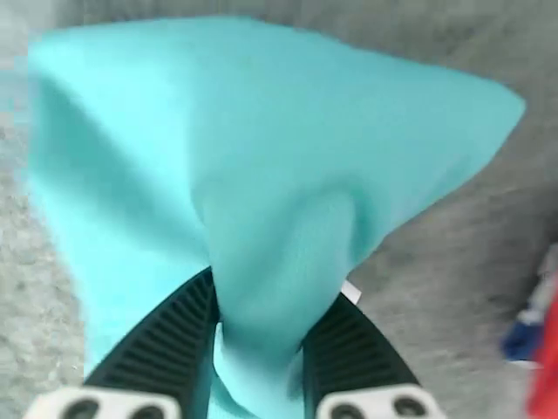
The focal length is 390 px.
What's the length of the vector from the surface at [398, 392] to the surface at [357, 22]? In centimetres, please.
12.1 centimetres
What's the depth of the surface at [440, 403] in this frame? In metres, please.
0.228 metres
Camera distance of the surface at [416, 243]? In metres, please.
0.182 metres
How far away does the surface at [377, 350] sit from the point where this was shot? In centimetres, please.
9.1 centimetres
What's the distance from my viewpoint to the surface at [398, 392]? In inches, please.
3.0 inches
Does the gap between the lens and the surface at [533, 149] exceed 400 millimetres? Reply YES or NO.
NO
